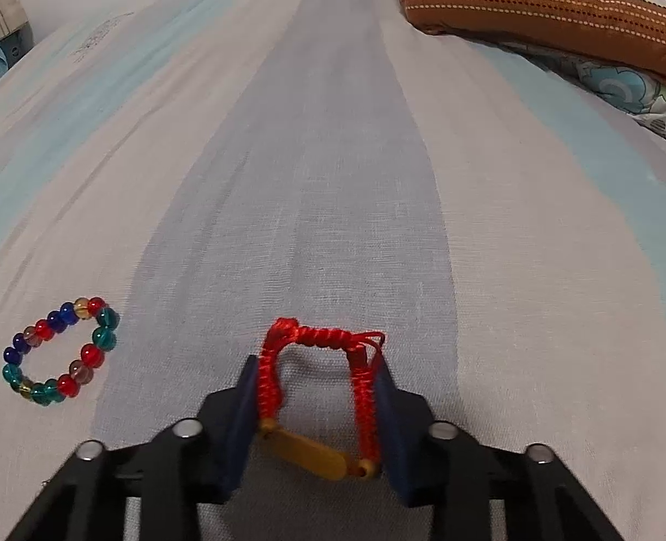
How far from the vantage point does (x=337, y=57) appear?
32.4cm

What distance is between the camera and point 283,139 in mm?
210

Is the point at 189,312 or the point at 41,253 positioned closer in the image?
the point at 189,312

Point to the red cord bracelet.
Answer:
[322,381]

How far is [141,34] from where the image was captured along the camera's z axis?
479mm

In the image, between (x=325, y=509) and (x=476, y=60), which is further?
(x=476, y=60)

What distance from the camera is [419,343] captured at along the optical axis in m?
0.125

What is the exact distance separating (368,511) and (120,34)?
0.891 meters

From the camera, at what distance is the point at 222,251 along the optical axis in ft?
0.493

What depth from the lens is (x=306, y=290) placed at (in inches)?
5.43

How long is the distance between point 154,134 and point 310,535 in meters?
0.275

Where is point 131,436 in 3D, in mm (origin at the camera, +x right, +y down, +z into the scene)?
(-75, 62, 98)

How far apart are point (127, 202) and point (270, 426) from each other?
15.9cm

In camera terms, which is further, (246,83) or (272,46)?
(272,46)

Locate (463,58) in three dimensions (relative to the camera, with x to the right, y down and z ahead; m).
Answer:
(0.175, -0.282, 0.357)

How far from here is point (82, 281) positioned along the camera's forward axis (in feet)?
0.454

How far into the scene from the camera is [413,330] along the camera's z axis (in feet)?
0.420
